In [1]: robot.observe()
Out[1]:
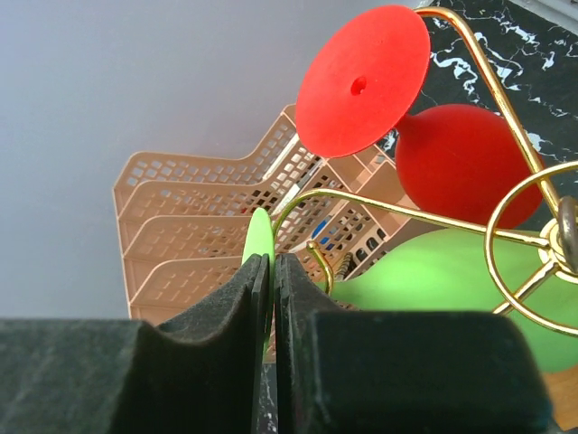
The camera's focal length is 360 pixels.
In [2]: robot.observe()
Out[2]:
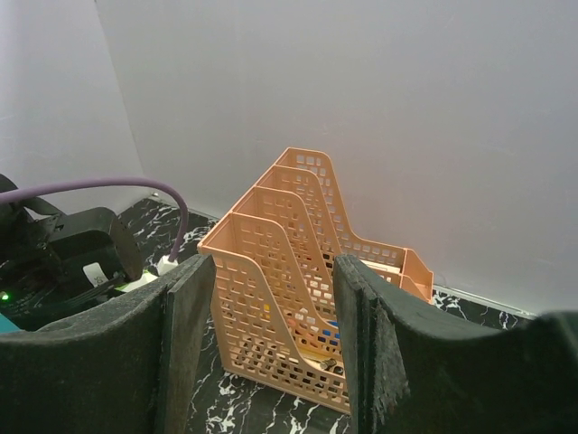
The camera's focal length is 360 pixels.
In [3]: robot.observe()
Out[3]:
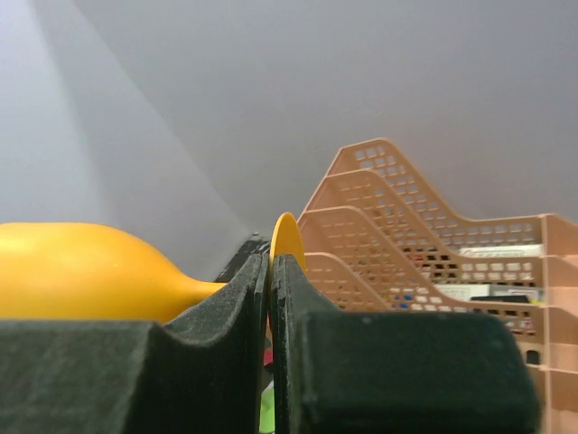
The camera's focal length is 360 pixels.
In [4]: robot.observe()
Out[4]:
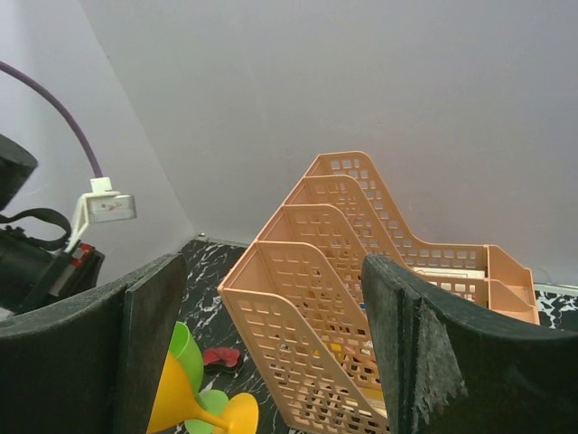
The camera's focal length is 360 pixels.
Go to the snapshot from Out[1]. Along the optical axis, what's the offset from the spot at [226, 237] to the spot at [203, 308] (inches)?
-17.8 in.
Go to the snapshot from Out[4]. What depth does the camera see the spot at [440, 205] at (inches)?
24.7 in.
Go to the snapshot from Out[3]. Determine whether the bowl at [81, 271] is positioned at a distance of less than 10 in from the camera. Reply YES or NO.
YES.
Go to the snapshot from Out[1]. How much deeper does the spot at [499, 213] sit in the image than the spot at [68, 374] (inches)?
3.8 in.
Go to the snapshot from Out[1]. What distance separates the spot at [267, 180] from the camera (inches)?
23.7 in.
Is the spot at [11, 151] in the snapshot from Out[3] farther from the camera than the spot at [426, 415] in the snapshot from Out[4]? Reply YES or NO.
YES.
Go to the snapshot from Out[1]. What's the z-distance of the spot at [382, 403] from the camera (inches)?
1.1 in.
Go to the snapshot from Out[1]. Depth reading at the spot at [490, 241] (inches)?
5.0 in.
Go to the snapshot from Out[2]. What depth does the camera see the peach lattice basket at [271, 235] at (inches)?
19.9 in.
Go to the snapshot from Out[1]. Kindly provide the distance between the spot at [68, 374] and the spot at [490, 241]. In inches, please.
5.3 in.
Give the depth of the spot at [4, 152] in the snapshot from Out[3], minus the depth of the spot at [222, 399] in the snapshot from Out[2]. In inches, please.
5.4 in.
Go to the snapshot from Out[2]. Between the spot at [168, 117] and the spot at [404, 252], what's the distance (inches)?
26.0 in.
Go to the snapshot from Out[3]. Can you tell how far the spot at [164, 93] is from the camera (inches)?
34.0 in.
